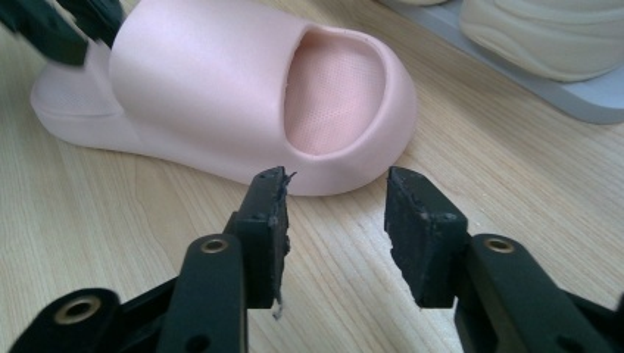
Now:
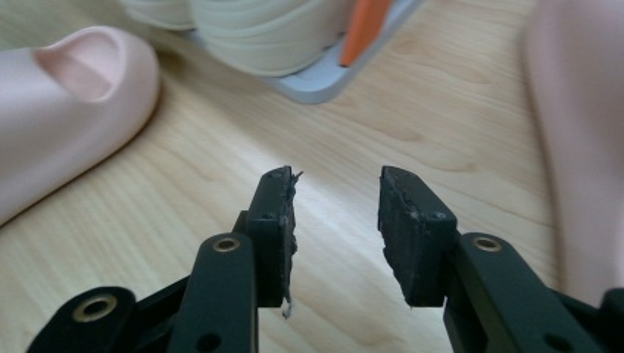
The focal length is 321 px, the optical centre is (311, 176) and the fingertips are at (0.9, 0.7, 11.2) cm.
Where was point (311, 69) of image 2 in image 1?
[606, 80]
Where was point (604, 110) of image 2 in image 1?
out of view
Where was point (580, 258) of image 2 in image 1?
out of view
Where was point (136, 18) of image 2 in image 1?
out of view
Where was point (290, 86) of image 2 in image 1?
[577, 95]
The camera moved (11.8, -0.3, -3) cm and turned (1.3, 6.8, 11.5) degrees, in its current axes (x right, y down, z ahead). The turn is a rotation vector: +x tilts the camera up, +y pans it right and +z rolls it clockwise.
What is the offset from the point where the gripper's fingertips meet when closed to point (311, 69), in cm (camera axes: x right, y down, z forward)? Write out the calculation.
Same point in image 1: (606, 80)
Lens distortion: small
With the camera's turn undone = (606, 80) rotated by (-1.3, -6.8, -11.5) degrees = (520, 48)
Shift in x = 520 - 311 = 209 px
Pixels from centre = 520 - 311 = 209 px
Depth = (focal length * move right - pixels from centre * move ahead) / shift = (321 * 11.8 - 209 * (-3)) / 209 = (3787.8 - (-627)) / 209 = 4414.8 / 209 = 21.1 cm
Right of the camera = (x - centre x) * depth / focal length = (311 - 311) * 21.1 / 321 = 0.0 cm
Down from the camera = (y - centre y) * depth / focal length = (69 - 176) * 21.1 / 321 = -7.0 cm
From the fingertips = (right, down, depth) - fingertips = (0.0, -7.0, 21.1) - (0.9, 0.7, 11.2) = (-0.9, -7.7, 9.9) cm
Between the fingers? no
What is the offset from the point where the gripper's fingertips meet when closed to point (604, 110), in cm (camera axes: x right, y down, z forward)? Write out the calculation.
Same point in image 1: out of view, so can't triangulate
Depth ~ 14.8 cm
Right of the camera ~ 13.7 cm
Down from the camera ~ -3.1 cm
From the fingertips = (right, down, depth) - fingertips = (13.7, -3.1, 14.8) - (0.9, 0.7, 11.2) = (12.8, -3.8, 3.6) cm
Between the fingers? no
